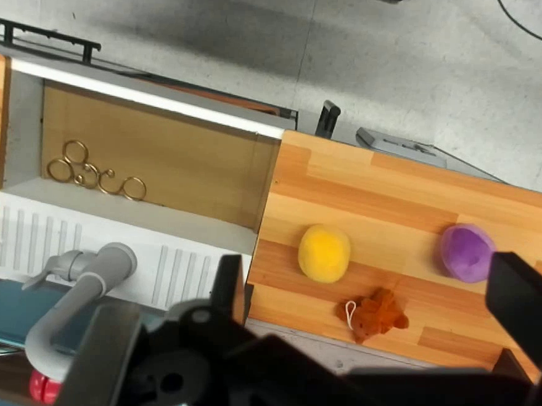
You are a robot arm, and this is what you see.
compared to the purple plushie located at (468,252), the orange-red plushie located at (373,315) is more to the left in this shot.
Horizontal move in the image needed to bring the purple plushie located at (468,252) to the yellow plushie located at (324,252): left.
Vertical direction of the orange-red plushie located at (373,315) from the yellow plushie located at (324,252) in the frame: down
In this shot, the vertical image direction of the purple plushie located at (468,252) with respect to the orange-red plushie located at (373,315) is up.
